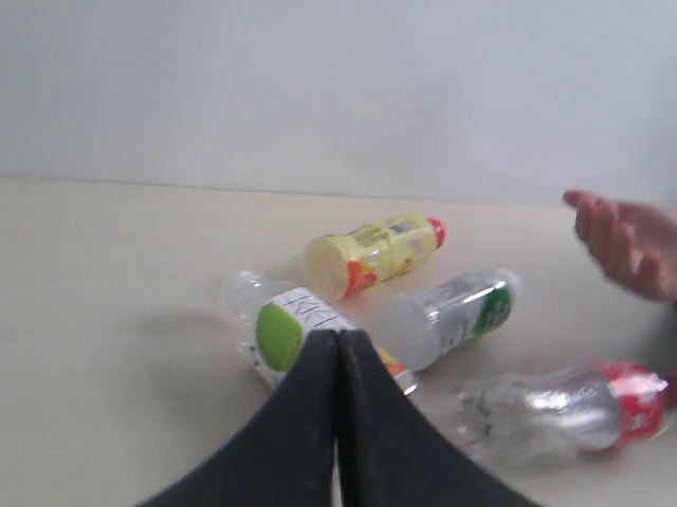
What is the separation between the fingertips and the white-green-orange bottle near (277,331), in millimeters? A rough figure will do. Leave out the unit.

258

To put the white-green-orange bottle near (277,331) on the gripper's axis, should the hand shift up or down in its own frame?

down

